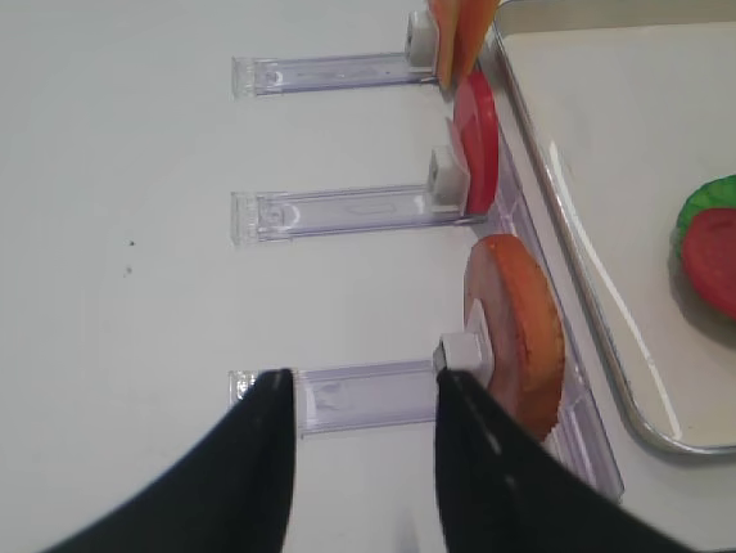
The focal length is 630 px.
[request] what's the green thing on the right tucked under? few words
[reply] a red round piece
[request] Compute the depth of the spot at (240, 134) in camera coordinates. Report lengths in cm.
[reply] 43.5 centimetres.
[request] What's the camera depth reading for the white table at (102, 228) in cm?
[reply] 39.6 centimetres.
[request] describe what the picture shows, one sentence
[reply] A dark two-fingered gripper is over a white surface with clear plastic rails holding orange, red and brownish-orange food-like pieces with white blocks attached, beside a pale tray with red and green pieces in it.
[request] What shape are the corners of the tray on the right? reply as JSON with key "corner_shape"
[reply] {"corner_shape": "rounded"}
